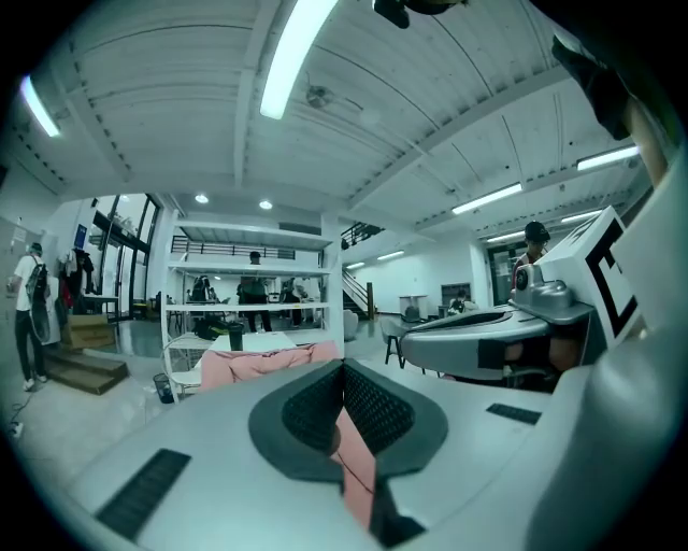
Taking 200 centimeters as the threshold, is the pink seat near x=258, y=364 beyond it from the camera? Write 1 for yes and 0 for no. 0
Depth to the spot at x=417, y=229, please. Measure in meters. 3.861 meters
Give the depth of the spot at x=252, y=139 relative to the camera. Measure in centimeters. 142.5 centimeters
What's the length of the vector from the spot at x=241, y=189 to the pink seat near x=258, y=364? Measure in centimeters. 253.0 centimeters
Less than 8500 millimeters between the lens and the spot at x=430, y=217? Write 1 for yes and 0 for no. 1
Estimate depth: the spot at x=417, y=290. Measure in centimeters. 484.0 centimeters
